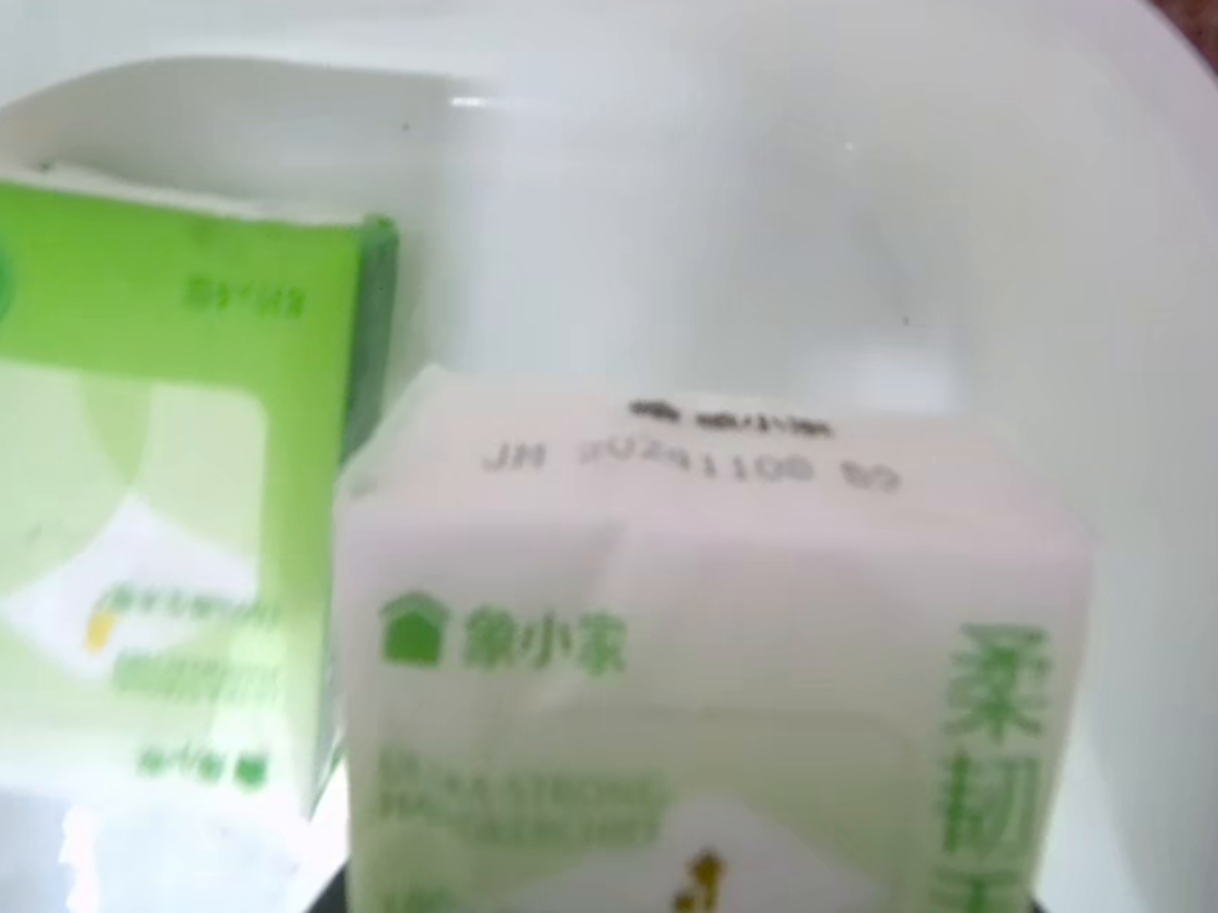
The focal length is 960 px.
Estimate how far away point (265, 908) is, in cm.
15.6
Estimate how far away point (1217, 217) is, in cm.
8.3
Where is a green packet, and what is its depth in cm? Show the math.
Pixel: (150, 340)
Edges: (112, 790), (162, 191)
Size in pixels = √((162 − 112)² + (790 − 191)²) = 601 px
True size ≈ 7.1 cm
Distance from the camera = focal length × true size / size in pixels = 960 × 7.1 / 601 = 11.3 cm
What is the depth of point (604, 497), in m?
0.07
